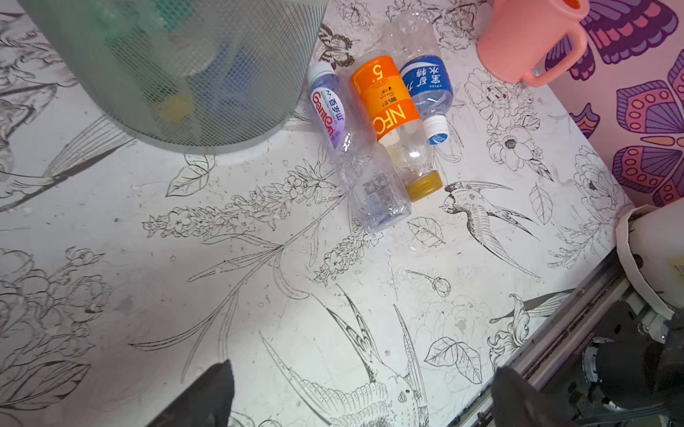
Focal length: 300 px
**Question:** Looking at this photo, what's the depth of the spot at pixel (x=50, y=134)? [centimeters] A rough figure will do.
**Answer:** It's 28 centimeters away.

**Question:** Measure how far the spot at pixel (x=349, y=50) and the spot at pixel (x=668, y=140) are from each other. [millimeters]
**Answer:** Straight line: 500 millimeters.

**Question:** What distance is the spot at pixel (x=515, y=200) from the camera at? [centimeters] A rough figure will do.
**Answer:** The depth is 40 centimeters.

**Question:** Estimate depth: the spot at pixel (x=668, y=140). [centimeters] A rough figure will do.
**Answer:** About 43 centimeters.

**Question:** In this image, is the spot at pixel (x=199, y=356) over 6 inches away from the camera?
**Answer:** Yep

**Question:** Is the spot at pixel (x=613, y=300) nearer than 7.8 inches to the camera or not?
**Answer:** Nope

